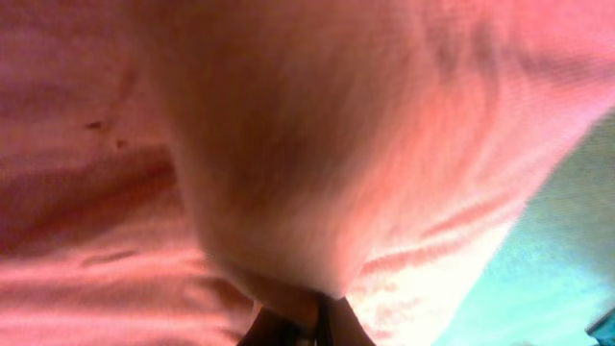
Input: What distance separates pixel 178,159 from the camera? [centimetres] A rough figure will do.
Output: 10
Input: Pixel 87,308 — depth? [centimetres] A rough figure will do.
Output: 11
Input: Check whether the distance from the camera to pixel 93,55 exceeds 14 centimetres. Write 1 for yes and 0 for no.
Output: 0
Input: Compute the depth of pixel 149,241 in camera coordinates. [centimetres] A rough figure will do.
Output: 11
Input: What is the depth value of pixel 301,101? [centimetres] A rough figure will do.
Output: 10
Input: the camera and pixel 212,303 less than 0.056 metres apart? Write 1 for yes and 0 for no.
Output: 0
